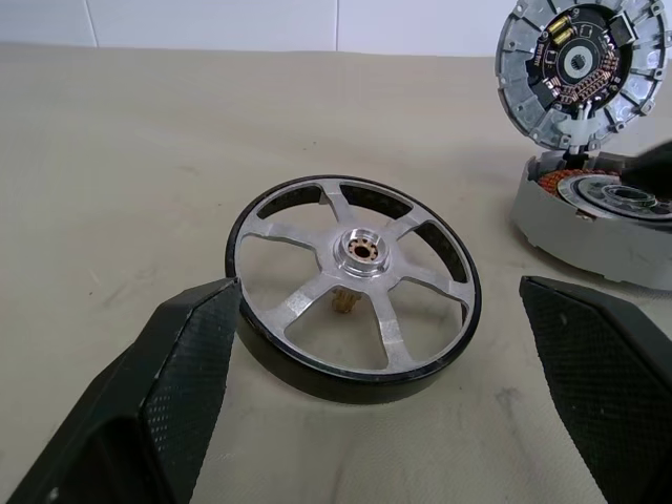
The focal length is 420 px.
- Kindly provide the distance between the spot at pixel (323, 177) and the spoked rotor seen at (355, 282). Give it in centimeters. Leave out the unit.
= 4.9
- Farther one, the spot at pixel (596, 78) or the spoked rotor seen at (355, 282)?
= spot at pixel (596, 78)
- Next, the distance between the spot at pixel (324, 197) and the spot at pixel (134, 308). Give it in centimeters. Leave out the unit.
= 8.0
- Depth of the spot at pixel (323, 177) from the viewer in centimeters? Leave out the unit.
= 15.7
